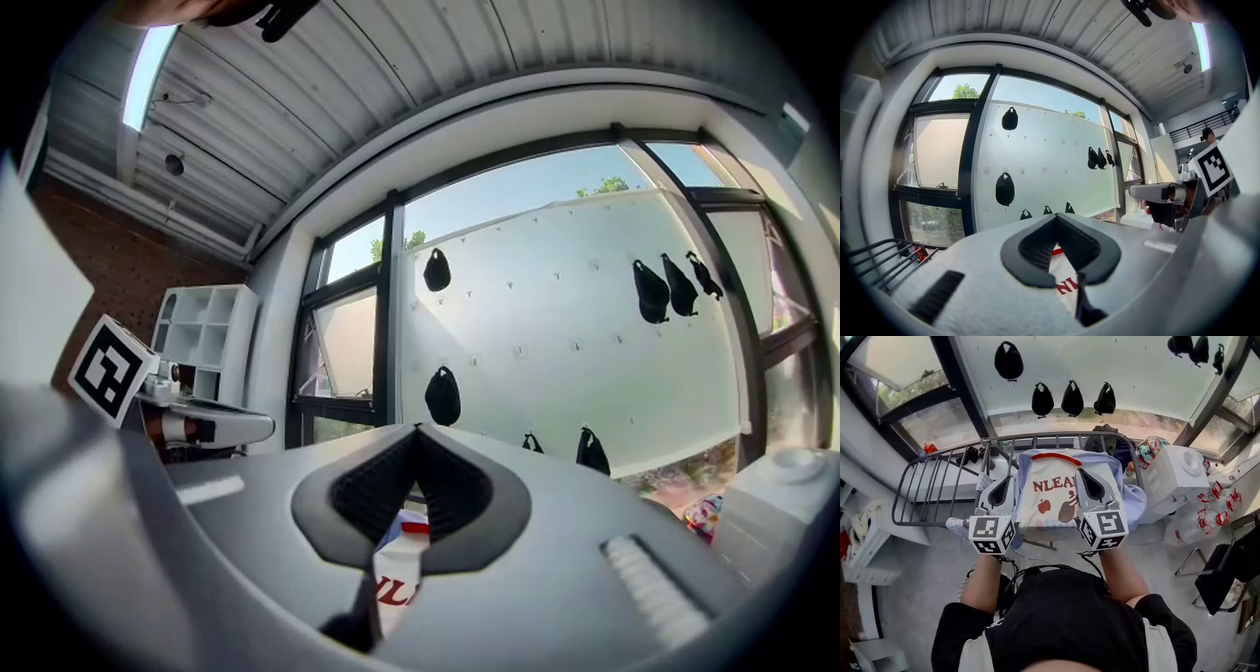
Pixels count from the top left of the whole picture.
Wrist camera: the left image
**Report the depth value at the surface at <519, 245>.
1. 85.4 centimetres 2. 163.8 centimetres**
1

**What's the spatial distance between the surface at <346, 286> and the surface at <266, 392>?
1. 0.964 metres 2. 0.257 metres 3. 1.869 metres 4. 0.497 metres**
1

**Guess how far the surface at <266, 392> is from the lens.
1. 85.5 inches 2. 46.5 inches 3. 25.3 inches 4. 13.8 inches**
2

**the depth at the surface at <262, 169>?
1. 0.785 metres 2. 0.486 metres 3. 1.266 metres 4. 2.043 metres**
3

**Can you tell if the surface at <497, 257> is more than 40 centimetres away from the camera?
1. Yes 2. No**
1

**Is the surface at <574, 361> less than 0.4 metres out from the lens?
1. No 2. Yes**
1

